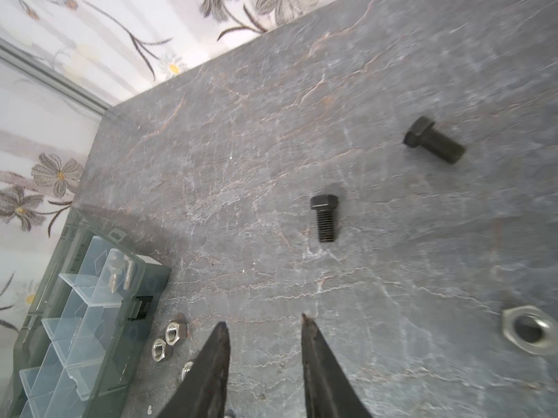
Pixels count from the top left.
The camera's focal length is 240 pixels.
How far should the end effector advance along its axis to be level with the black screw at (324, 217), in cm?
12.4
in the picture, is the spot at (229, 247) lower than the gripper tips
No.
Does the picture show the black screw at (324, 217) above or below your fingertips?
Above.
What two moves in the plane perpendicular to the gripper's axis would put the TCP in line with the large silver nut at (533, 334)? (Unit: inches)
6.2 right / 1.6 down
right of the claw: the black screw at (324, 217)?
Yes.
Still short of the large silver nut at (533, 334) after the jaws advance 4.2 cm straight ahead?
No.
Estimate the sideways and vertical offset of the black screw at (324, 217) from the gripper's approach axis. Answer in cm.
5.8 right / 2.2 down
